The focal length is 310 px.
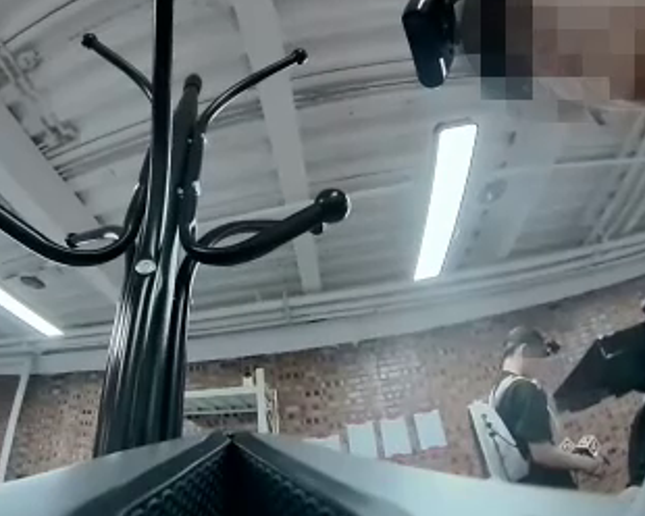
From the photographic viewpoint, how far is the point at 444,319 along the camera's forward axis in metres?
3.037

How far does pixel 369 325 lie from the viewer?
3028 millimetres

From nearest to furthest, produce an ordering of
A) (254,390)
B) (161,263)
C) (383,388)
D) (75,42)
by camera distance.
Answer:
(161,263) → (75,42) → (254,390) → (383,388)

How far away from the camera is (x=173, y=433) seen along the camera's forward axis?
140 mm

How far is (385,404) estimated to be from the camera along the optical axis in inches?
102.21

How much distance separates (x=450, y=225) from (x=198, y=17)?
68.02 inches

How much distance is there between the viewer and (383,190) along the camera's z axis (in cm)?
192.2

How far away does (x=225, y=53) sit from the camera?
4.648 feet

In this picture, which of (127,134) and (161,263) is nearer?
(161,263)

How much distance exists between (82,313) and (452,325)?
3867 millimetres

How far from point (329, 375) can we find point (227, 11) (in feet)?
9.041

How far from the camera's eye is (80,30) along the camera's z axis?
106.4 centimetres

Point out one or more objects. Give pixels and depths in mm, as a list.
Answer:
- pole (148,308): 161 mm

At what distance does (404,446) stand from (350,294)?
1.341 meters

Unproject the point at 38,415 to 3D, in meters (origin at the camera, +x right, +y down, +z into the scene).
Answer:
(-3.092, 1.824, 2.316)

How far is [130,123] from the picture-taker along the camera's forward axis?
1543 millimetres

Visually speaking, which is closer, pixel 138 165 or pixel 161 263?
pixel 161 263

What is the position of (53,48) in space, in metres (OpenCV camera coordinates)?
(-1.304, -1.153, 1.065)
